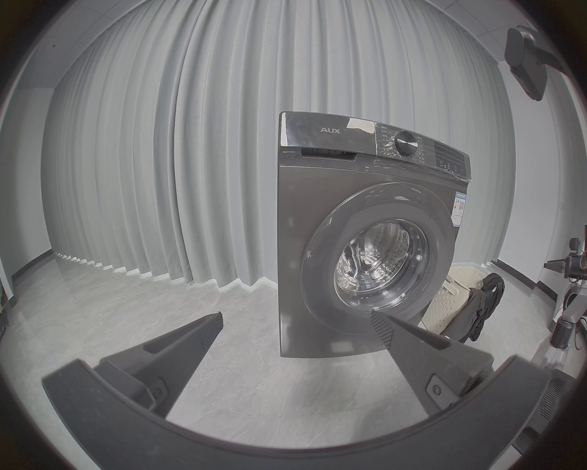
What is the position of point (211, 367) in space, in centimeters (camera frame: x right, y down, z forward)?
(-33.6, 54.7, 49.3)

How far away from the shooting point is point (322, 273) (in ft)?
1.259

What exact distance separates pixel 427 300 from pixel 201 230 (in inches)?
46.34

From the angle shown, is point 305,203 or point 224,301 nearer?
point 305,203

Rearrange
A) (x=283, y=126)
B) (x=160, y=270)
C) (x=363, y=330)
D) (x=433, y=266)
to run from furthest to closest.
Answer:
1. (x=160, y=270)
2. (x=363, y=330)
3. (x=433, y=266)
4. (x=283, y=126)

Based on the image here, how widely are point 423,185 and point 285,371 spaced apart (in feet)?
2.588

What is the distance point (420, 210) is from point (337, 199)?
214 millimetres

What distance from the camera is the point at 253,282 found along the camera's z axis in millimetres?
1035

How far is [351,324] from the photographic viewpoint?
1.461 ft

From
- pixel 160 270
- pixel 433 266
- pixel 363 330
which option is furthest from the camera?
pixel 160 270

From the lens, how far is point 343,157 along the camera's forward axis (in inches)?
12.52

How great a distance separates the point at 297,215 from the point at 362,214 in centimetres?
14.7

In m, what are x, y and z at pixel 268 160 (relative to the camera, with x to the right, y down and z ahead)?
(-0.132, -0.396, 0.800)

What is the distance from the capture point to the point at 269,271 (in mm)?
1026

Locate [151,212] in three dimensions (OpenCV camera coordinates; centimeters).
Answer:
(-96.1, -14.8, 85.3)

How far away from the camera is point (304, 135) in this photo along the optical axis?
300 millimetres

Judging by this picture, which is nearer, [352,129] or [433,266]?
[352,129]

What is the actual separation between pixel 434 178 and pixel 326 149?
1.016ft

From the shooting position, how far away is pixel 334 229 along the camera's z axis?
0.344 metres

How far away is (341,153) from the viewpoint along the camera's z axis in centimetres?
31.2

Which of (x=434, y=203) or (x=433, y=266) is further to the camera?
(x=433, y=266)

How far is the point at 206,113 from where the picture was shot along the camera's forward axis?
660 mm

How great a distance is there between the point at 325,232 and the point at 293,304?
0.800ft
